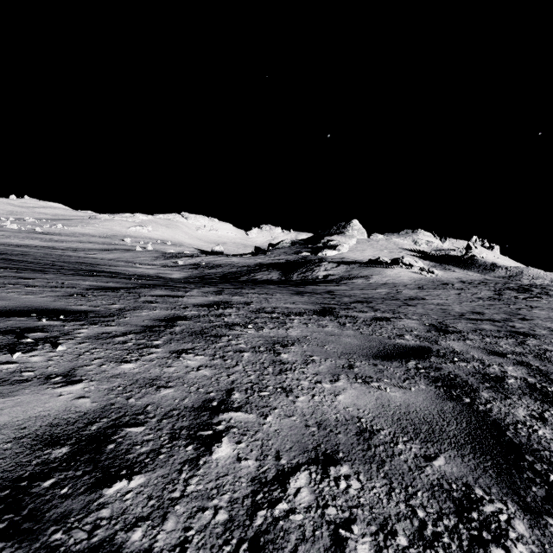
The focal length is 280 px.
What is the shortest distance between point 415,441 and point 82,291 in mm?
5054

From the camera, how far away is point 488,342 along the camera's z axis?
4.29 m

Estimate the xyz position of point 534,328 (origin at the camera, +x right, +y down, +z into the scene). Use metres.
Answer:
(6.43, 1.30, 6.89)

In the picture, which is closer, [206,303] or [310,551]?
[310,551]

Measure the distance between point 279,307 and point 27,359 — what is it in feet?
13.4

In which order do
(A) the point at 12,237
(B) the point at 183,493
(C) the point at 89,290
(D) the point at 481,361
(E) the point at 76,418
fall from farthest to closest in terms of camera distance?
(A) the point at 12,237, (C) the point at 89,290, (D) the point at 481,361, (E) the point at 76,418, (B) the point at 183,493

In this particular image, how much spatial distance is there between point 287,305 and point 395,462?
469 cm

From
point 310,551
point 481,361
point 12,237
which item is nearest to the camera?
point 310,551

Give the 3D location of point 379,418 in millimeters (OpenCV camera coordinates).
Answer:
(590, 813, 1581)

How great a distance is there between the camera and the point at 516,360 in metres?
3.31

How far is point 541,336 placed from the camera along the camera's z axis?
18.5 ft

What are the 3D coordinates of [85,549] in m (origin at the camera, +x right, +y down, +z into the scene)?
(-0.51, 0.72, 0.73)

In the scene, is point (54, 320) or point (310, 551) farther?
point (54, 320)

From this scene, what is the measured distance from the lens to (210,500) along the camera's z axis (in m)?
0.92

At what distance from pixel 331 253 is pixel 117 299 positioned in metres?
51.9

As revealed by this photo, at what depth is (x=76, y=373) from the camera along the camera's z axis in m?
1.68

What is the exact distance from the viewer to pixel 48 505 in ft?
2.77

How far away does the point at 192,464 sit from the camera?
42.2 inches

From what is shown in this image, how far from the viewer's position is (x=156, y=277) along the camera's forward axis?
1138cm

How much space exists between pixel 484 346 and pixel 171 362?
4.26m

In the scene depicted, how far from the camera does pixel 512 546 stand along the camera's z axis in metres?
0.89

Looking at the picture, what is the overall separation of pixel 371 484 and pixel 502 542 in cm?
41

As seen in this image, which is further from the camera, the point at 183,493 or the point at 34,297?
the point at 34,297
